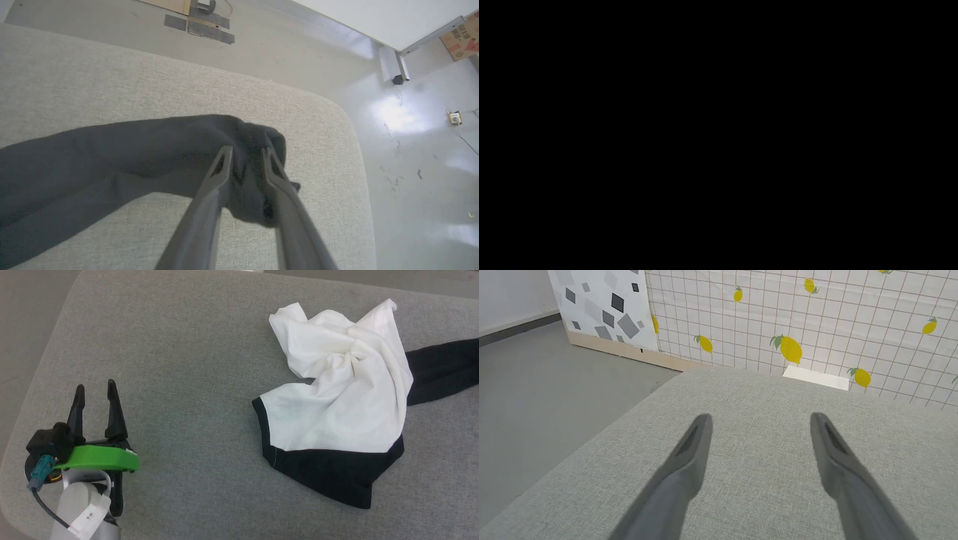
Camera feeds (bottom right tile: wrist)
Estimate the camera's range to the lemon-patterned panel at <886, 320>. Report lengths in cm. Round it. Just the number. 69
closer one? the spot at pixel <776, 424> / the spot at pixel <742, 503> spot at pixel <742, 503>
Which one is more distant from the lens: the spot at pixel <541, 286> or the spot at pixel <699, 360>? spot at pixel <541, 286>
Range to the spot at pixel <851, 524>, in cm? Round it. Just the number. 8
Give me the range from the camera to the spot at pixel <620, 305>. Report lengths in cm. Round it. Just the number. 110
